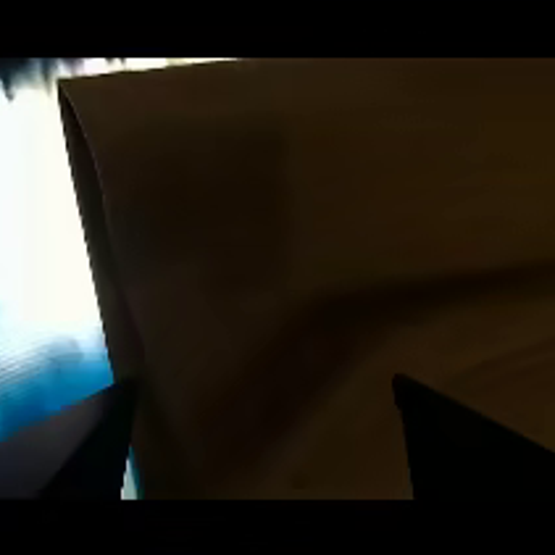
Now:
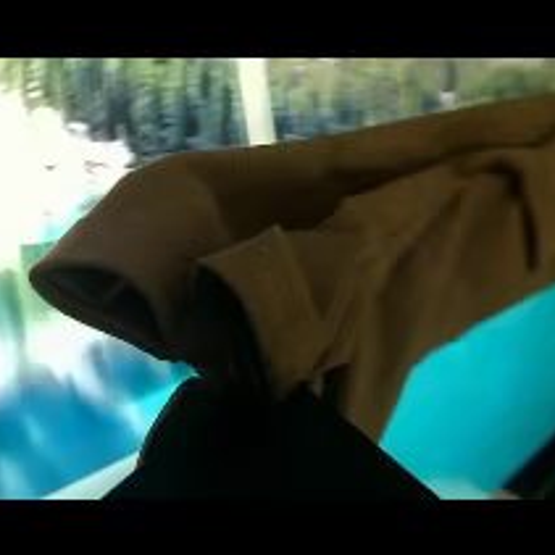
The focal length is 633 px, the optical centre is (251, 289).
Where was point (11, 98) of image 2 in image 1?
out of view
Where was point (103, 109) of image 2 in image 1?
out of view
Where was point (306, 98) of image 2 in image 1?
out of view
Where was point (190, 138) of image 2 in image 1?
out of view
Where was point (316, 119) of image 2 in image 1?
out of view
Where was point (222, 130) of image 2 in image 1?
out of view
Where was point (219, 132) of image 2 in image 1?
out of view
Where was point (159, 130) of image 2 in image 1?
out of view
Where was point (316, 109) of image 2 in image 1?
out of view
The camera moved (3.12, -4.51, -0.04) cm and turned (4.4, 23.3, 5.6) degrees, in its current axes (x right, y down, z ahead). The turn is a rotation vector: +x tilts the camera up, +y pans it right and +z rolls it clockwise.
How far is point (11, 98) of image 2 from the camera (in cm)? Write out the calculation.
In image 1: out of view, so can't triangulate
Depth by eye ≈ 25.9 cm
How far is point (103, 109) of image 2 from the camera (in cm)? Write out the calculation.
In image 1: out of view, so can't triangulate
Depth by eye ≈ 28.7 cm
